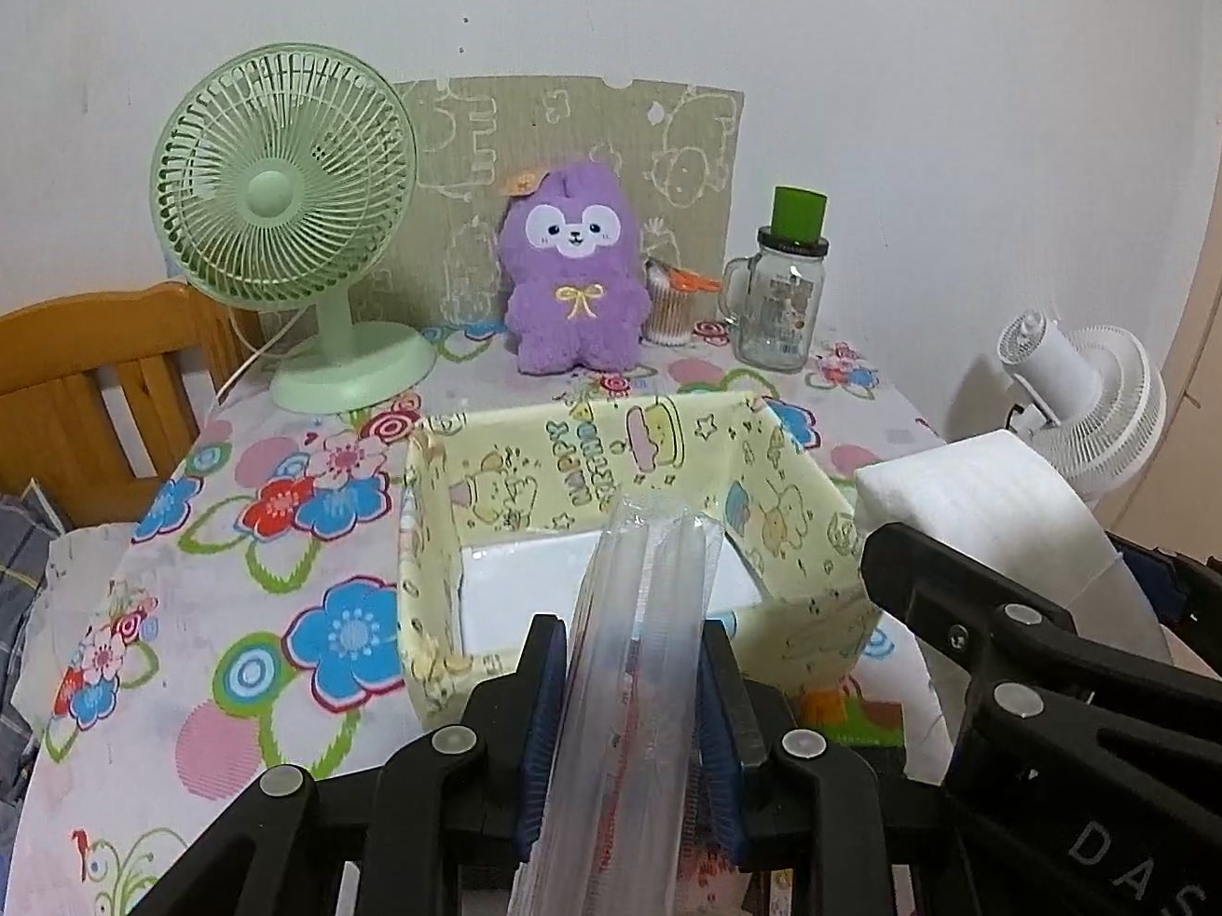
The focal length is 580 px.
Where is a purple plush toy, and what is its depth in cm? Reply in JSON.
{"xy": [575, 280], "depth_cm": 50.3}
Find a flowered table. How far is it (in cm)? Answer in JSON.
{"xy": [179, 607], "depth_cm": 28.4}
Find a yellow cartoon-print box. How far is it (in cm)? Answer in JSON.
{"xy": [616, 475], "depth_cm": 33.1}
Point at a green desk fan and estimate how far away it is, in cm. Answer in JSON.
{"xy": [290, 205], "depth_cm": 31.9}
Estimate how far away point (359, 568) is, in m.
0.329
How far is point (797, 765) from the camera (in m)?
0.070
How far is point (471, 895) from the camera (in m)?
0.188
